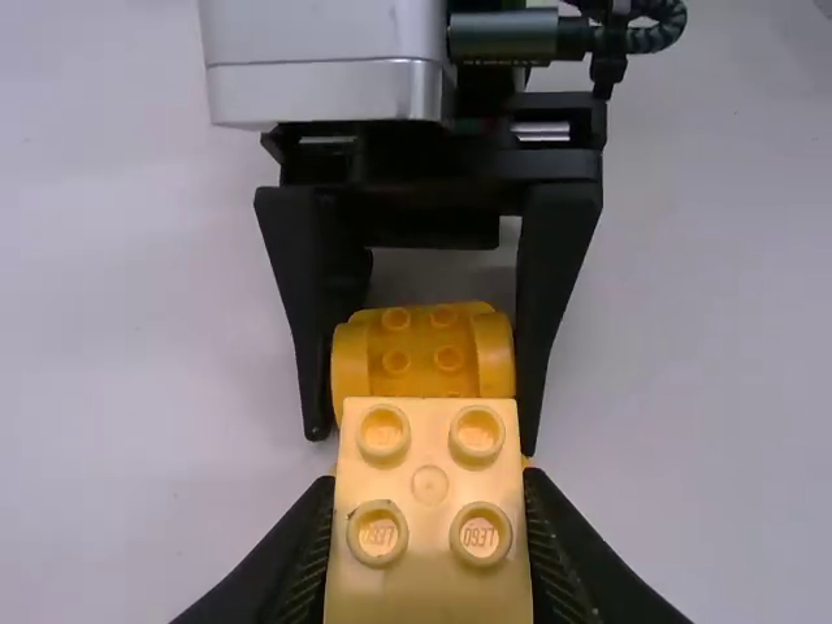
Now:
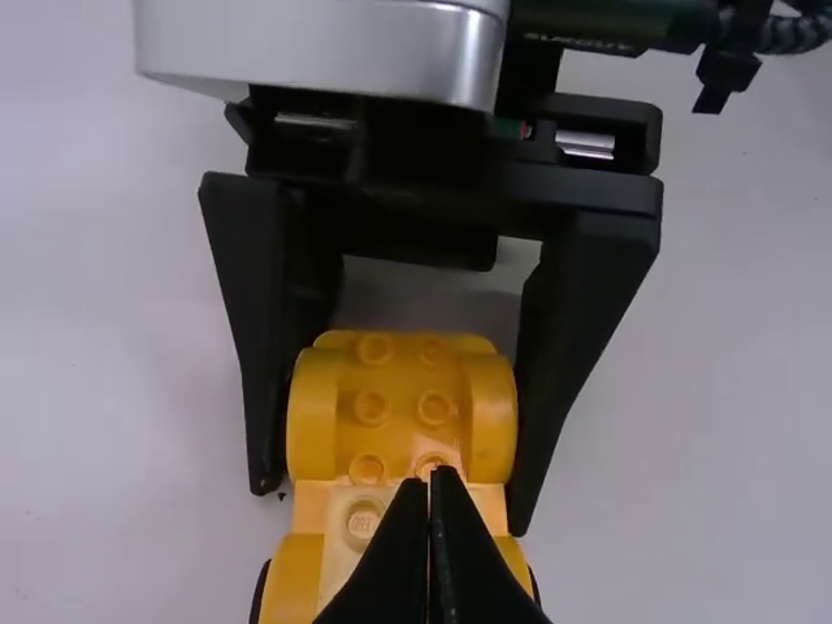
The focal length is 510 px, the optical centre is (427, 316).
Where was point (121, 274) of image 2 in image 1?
[206, 316]
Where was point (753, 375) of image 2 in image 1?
[759, 316]
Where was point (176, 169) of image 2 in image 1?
[233, 224]
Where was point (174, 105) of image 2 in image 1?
[222, 171]
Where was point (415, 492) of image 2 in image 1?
on the gripper
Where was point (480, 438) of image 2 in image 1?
moved
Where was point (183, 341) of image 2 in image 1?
[266, 361]
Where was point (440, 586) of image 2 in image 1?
on the gripper
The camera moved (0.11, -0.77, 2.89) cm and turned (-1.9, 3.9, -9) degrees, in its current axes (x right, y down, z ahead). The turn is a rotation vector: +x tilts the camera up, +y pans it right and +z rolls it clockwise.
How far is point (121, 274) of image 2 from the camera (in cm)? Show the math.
In image 1: (206, 316)
Lens distortion: small
Corrected for the turn = (206, 316) rotated by (1.9, -3.9, 9) degrees = (167, 260)
Shift in x = 167 - 121 = 46 px
Pixels from centre = 167 - 427 = -260 px
Depth = (focal length · move right - pixels from centre · move ahead) / shift = (510 · 0.11 - (-260) · 2.89) / 46 = (56.1 - (-751.4)) / 46 = 807.5 / 46 = 17.6 cm
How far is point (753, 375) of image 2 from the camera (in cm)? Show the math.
In image 1: (759, 316)
Lens distortion: small
Corrected for the turn = (759, 316) rotated by (1.9, -3.9, 9) degrees = (709, 347)
Shift in x = 709 - 753 = -44 px
Pixels from centre = 709 - 427 = 282 px
Depth = (focal length · move right - pixels from centre · move ahead) / shift = (510 · 0.11 - 282 · 2.89) / (-44) = (56.1 - 814.98) / (-44) = -758.88 / (-44) = 17.2 cm
